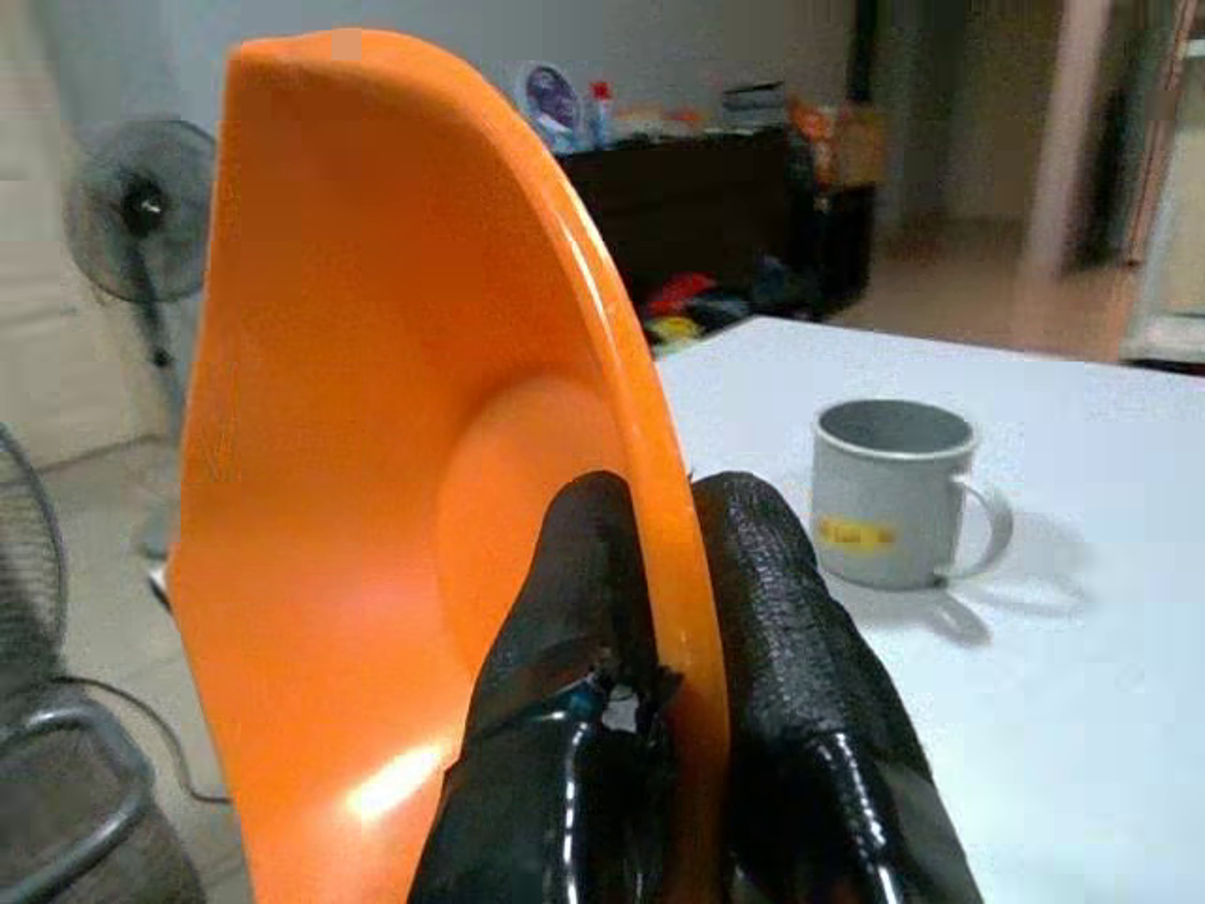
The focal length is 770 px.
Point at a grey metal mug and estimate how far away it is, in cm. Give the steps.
Location: (897, 494)
Edge pixels: (812, 490), (1004, 500)
Span in pixels = sqrt((1004 - 812)^2 + (500 - 490)^2) = 192 px
Actual span ≈ 9.8 cm
Depth = focal length * actual span / span in pixels = 770 * 9.8 / 192 = 39.3 cm
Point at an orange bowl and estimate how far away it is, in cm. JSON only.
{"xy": [356, 471], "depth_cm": 17.8}
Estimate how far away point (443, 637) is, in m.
0.177
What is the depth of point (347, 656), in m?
0.182
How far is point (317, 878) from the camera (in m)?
0.165
